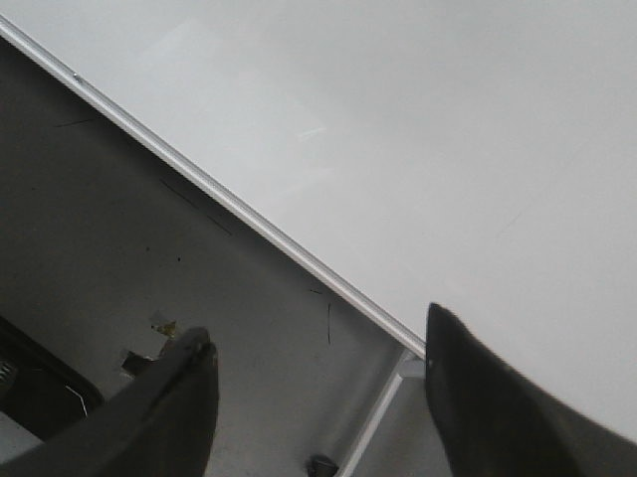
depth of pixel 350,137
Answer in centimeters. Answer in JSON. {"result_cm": 37.3}
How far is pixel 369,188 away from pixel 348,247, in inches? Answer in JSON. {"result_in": 2.5}
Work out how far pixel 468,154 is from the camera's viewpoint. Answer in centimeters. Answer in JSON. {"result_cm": 35.0}
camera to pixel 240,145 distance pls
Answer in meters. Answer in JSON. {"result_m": 0.410}
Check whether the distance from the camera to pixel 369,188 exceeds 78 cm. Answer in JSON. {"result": false}
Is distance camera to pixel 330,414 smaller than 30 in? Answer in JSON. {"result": false}
